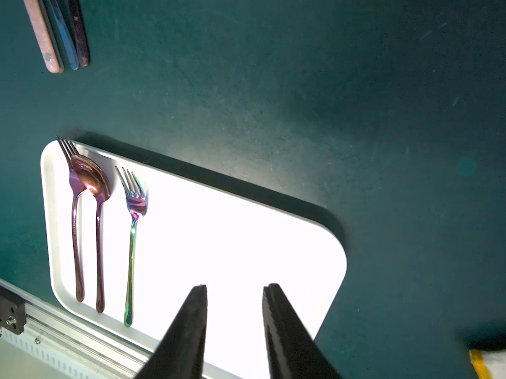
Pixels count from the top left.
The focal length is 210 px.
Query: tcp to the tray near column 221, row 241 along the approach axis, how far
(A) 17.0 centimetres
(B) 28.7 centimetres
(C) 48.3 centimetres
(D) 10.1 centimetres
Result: D
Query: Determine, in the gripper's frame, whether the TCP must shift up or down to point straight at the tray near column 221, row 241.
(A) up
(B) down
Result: B
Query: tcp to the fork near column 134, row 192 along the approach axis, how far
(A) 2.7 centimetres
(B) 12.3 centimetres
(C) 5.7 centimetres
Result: B
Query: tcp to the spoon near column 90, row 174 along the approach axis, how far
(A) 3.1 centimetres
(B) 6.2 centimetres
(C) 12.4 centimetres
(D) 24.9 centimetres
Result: C
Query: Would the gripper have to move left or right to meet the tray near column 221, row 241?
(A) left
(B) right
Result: A
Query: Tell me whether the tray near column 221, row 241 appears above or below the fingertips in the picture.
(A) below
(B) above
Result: B
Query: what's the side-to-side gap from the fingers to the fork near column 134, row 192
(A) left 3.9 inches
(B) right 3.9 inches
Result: A
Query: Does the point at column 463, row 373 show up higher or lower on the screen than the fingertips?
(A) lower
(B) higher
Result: A
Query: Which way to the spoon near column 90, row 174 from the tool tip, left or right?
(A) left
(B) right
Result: A
